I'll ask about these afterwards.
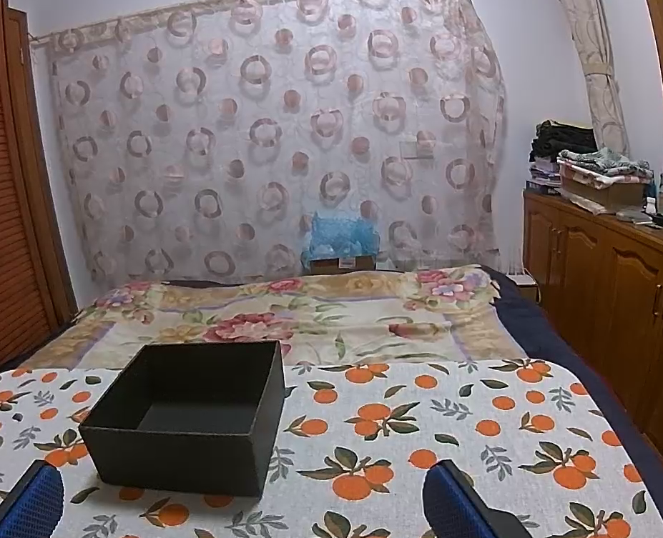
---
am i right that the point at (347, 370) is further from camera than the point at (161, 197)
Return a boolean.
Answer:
false
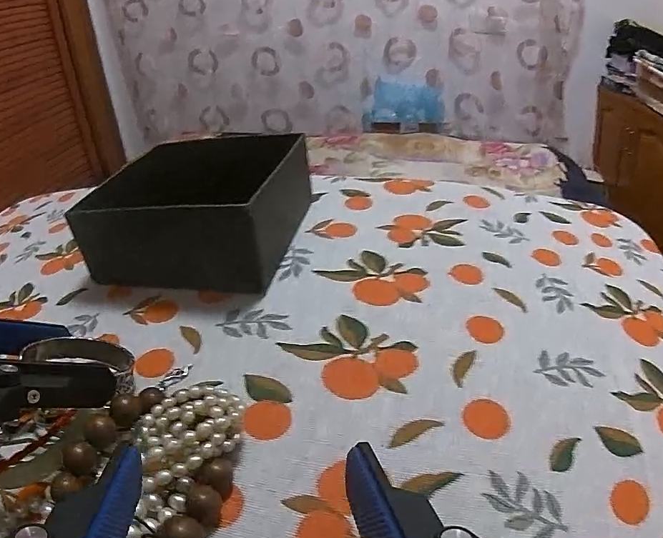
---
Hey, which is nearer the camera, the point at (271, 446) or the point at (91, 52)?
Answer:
the point at (271, 446)
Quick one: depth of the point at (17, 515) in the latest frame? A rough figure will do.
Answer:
roughly 0.12 meters
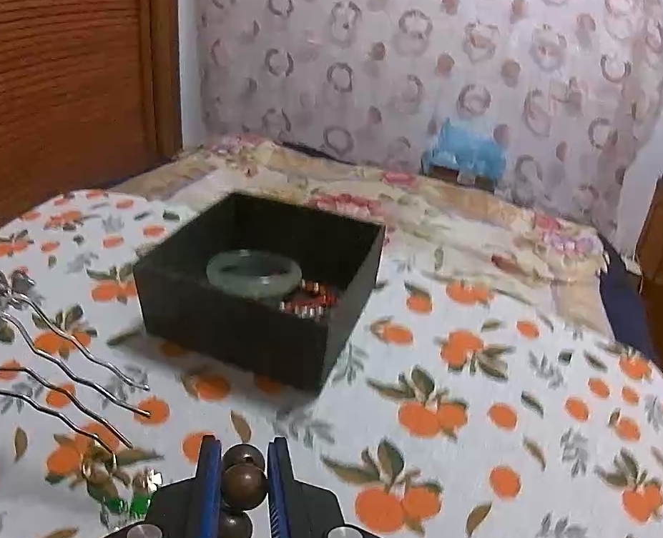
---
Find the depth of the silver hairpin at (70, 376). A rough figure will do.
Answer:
roughly 0.24 meters
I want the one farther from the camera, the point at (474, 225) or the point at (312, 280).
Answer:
the point at (474, 225)
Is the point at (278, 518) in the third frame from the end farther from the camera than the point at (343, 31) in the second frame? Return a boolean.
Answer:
false
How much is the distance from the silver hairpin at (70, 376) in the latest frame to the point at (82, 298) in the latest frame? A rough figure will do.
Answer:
roughly 0.09 meters
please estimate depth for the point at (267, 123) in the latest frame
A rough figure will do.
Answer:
roughly 2.24 meters
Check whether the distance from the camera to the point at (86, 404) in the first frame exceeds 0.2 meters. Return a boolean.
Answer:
true
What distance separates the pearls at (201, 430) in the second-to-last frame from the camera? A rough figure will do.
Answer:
roughly 0.15 meters
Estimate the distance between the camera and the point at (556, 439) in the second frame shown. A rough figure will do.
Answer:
roughly 0.16 meters
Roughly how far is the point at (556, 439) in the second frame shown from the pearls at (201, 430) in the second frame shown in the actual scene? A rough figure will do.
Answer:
roughly 0.15 meters
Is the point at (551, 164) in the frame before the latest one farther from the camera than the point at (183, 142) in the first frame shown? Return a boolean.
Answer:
false
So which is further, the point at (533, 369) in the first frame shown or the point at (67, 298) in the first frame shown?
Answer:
the point at (67, 298) in the first frame shown
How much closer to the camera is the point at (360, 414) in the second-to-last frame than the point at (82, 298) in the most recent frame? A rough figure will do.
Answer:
0.13 meters
